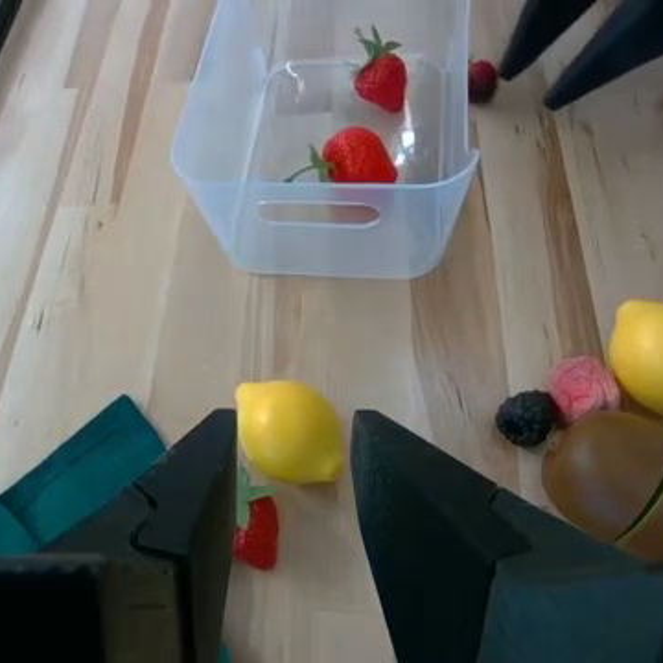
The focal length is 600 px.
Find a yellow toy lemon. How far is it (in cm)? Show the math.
Pixel: (290, 426)
Endpoints: (290, 382), (290, 481)
Apparent span = 481 − 382 = 99 px
Physical span ≈ 4.4 cm
Distance from the camera = focal length × physical span / apparent span = 600 × 4.4 / 99 = 26.7 cm
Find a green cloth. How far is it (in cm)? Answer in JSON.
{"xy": [109, 452], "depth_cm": 30.2}
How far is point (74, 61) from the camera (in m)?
0.46
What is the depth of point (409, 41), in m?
0.40
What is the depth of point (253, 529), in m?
0.26
